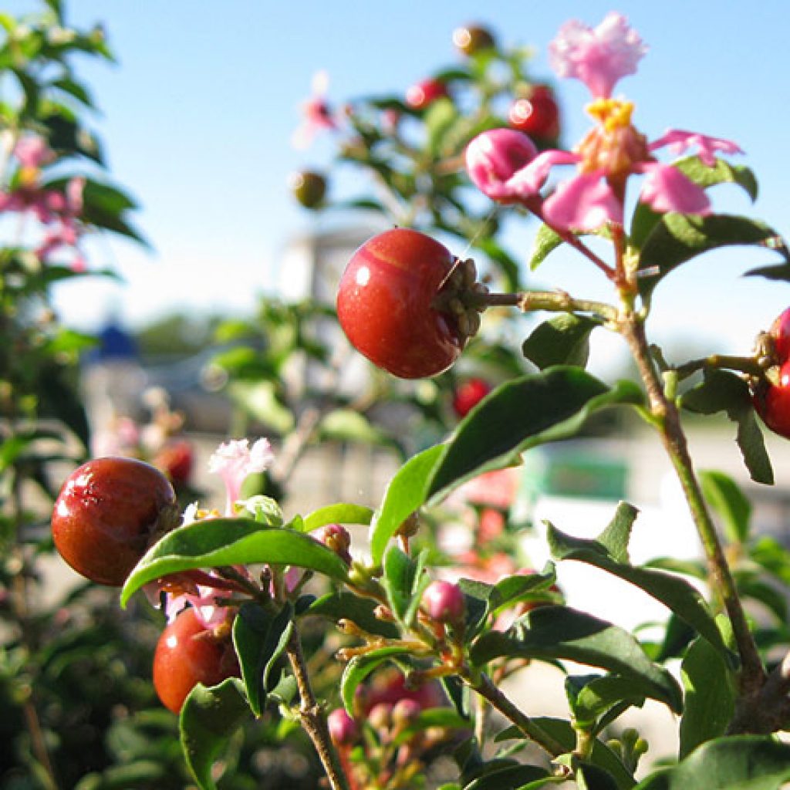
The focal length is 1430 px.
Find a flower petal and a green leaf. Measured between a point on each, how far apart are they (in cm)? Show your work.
Flower petal: at (697, 140), depth: about 15.3 cm
Green leaf: at (230, 551), depth: about 14.9 cm
Difference in the image plane: about 6.6 cm
Depth difference = 15.3 - 14.9 = 0.4 cm
Distance = sqrt(difference in the image plane^2 + depth difference^2) = sqrt(6.6^2 + 0.4^2) = 6.6 cm
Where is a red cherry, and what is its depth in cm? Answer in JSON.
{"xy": [399, 304], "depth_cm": 16.1}
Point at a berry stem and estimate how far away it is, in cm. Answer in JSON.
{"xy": [696, 501], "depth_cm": 14.9}
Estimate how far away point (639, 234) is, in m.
0.157
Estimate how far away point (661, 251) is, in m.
0.157
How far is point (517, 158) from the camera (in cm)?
16.0
